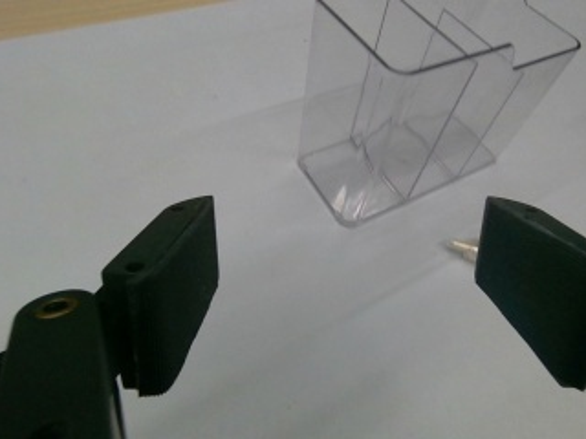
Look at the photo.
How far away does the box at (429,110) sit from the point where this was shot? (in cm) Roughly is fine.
16
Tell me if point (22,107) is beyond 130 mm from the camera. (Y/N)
Y
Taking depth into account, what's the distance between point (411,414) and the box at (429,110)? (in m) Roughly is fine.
0.13
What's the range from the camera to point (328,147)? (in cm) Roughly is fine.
20
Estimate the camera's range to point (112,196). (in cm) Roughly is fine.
22
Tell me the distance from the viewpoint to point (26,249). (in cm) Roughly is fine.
20
